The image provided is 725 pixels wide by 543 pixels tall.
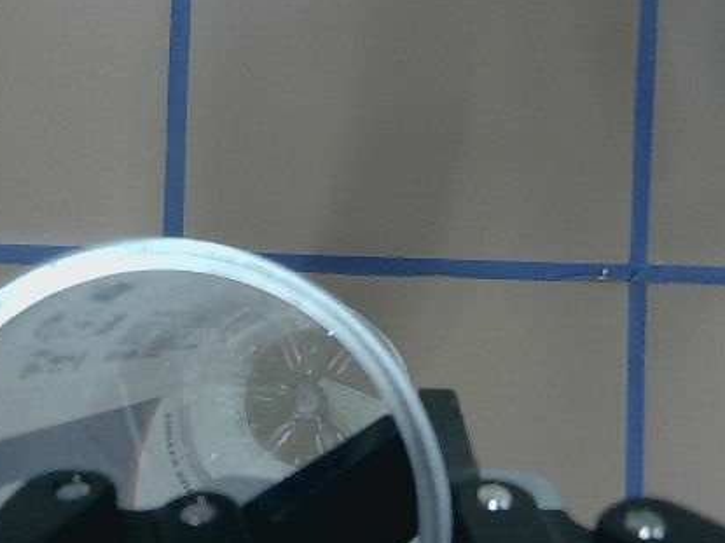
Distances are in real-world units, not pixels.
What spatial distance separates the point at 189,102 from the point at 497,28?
0.165 meters

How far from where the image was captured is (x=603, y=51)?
0.438m

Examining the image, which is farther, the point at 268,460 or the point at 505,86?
the point at 505,86

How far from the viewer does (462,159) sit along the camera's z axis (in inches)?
16.73

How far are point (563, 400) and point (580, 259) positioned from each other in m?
0.076

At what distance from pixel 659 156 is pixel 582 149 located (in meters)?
0.045

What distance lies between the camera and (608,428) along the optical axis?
17.42 inches

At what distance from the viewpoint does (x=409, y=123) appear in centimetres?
42.0

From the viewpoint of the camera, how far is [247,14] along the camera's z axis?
404mm

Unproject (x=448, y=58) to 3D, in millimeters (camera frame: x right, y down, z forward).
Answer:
(45, -111, 422)

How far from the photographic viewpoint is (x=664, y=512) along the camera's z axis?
0.110 m

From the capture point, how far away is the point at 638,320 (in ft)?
1.458

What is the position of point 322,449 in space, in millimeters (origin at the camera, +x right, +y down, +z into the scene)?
(-16, 72, 332)

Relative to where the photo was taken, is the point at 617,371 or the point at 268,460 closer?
the point at 268,460

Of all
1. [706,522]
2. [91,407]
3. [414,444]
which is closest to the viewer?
[706,522]

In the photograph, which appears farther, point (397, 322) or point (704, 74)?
point (704, 74)

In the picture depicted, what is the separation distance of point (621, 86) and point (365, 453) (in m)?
0.363

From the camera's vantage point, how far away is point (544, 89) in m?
0.432

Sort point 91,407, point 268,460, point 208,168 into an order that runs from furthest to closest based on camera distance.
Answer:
point 208,168 > point 268,460 > point 91,407

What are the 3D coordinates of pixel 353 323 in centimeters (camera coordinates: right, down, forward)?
(-0.2, 0.9, 14.9)

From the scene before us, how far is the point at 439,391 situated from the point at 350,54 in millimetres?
297

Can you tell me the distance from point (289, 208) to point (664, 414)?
0.231 m

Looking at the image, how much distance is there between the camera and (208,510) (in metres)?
0.112
